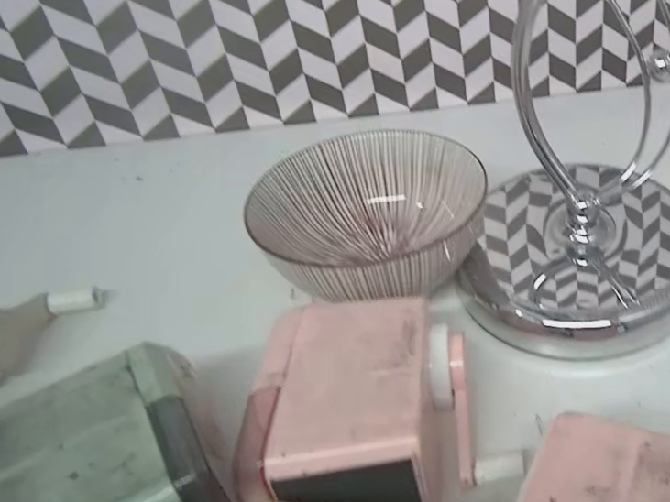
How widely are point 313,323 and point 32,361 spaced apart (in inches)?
8.23

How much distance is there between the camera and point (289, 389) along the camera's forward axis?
274 millimetres

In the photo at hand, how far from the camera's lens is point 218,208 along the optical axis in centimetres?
54.4

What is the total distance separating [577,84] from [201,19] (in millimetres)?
341

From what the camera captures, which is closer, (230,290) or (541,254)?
(541,254)

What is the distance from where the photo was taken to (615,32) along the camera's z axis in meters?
0.536

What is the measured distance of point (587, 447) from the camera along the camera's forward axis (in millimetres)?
227

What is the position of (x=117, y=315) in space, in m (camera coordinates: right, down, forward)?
(-0.125, 0.036, 0.463)

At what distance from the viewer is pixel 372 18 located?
56.9 centimetres

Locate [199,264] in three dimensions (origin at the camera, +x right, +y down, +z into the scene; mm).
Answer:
(-85, 7, 492)

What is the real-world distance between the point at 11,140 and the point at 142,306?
0.274 meters

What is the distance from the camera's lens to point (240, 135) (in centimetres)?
63.1

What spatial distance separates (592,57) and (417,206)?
0.272m

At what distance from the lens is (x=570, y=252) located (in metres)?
0.362

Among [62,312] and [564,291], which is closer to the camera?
[564,291]

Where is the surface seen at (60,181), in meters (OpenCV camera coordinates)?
(-0.206, -0.056, 0.603)

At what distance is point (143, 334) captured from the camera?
44.3 cm

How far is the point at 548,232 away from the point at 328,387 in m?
0.184

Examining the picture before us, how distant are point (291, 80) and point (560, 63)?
25.3cm

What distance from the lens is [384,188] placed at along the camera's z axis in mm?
431
